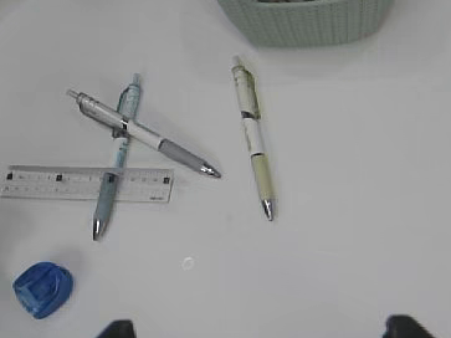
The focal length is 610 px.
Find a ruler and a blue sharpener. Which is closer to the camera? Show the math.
Ruler: pixel (25, 180), depth ~ 52.9 cm
Blue sharpener: pixel (44, 286), depth ~ 47.9 cm
Comparison: 47.9 < 52.9
Closer: blue sharpener
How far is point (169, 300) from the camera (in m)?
0.473
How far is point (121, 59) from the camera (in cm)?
55.0
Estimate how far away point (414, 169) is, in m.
0.467
